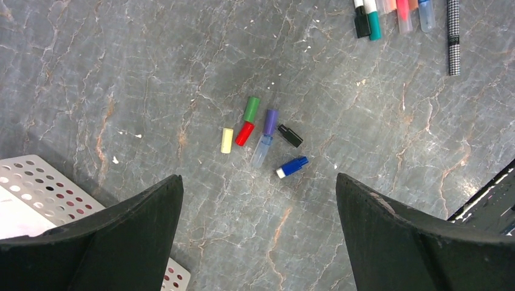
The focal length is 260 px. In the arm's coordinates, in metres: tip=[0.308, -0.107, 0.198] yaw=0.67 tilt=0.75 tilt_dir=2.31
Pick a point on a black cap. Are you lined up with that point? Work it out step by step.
Black cap: at (288, 133)
Where the gripper would land if it went straight down: (268, 142)
Gap right in the picture ≈ 0.025 m
Gap up in the picture ≈ 0.011 m
Picture right, in the arm's axes = (cos(yaw), sin(yaw)) = (cos(0.67), sin(0.67)) = (0.784, 0.621)
Picture up, in the arm's axes = (-sin(yaw), cos(yaw)) = (-0.621, 0.784)
Move = gap right · picture right + gap up · picture up = 0.025 · (0.784, 0.621) + 0.011 · (-0.621, 0.784) = (0.013, 0.024) m
Goal = tip + move = (0.308, -0.107) + (0.013, 0.024) = (0.321, -0.083) m
Distance to move = √(0.013² + 0.024²) = 0.027 m
Lined up (within 0.02 m)? 0.027 ≥ 0.02, so no
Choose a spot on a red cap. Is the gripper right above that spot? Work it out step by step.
Red cap: at (247, 128)
Where the gripper would land if it went straight down: (268, 142)
Gap right in the picture ≈ -0.026 m
Gap up in the picture ≈ 0.017 m
Picture right, in the arm's axes = (cos(yaw), sin(yaw)) = (cos(0.67), sin(0.67)) = (0.784, 0.621)
Picture up, in the arm's axes = (-sin(yaw), cos(yaw)) = (-0.621, 0.784)
Move = gap right · picture right + gap up · picture up = -0.026 · (0.784, 0.621) + 0.017 · (-0.621, 0.784) = (-0.031, -0.003) m
Goal = tip + move = (0.308, -0.107) + (-0.031, -0.003) = (0.277, -0.110) m
Distance to move = √((-0.031)² + (-0.003)²) = 0.031 m
Lined up (within 0.02 m)? 0.031 ≥ 0.02, so no
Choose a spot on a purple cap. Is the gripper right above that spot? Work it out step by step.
Purple cap: at (272, 113)
Where the gripper would land if it went straight down: (268, 142)
Gap right in the picture ≈ 0.005 m
Gap up in the picture ≈ 0.035 m
Picture right, in the arm's axes = (cos(yaw), sin(yaw)) = (cos(0.67), sin(0.67)) = (0.784, 0.621)
Picture up, in the arm's axes = (-sin(yaw), cos(yaw)) = (-0.621, 0.784)
Move = gap right · picture right + gap up · picture up = 0.005 · (0.784, 0.621) + 0.035 · (-0.621, 0.784) = (-0.018, 0.031) m
Goal = tip + move = (0.308, -0.107) + (-0.018, 0.031) = (0.290, -0.076) m
Distance to move = √((-0.018)² + 0.031²) = 0.036 m
Lined up (within 0.02 m)? 0.036 ≥ 0.02, so no
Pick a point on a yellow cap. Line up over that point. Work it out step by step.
Yellow cap: at (228, 131)
Where the gripper would land if it went straight down: (268, 142)
Gap right in the picture ≈ -0.050 m
Gap up in the picture ≈ 0.013 m
Picture right, in the arm's axes = (cos(yaw), sin(yaw)) = (cos(0.67), sin(0.67)) = (0.784, 0.621)
Picture up, in the arm's axes = (-sin(yaw), cos(yaw)) = (-0.621, 0.784)
Move = gap right · picture right + gap up · picture up = -0.050 · (0.784, 0.621) + 0.013 · (-0.621, 0.784) = (-0.047, -0.021) m
Goal = tip + move = (0.308, -0.107) + (-0.047, -0.021) = (0.261, -0.128) m
Distance to move = √((-0.047)² + (-0.021)²) = 0.051 m
Lined up before moving (within 0.02 m)? 0.051 ≥ 0.02, so no
